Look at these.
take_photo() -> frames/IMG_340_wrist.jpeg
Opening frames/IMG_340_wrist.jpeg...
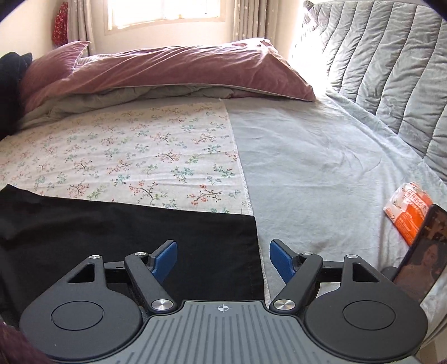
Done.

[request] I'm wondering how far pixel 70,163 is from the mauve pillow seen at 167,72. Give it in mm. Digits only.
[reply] 486
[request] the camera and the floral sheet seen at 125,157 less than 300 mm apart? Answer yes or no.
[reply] no
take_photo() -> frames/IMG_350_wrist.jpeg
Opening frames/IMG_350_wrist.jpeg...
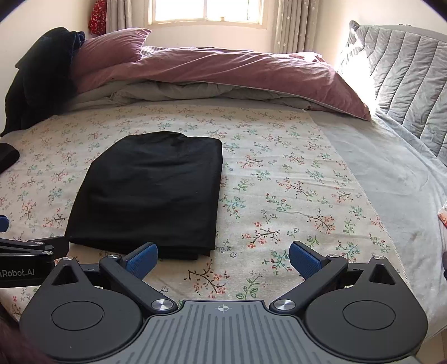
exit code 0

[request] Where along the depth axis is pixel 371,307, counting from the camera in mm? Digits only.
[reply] 47
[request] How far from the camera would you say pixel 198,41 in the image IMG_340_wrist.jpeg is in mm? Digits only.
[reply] 1975
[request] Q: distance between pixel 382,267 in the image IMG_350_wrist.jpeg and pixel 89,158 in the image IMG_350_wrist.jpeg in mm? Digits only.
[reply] 573
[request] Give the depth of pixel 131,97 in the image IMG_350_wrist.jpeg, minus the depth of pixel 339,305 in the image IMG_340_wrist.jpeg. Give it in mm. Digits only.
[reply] 684
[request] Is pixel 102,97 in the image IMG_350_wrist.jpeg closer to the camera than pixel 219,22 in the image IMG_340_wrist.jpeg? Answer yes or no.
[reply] yes
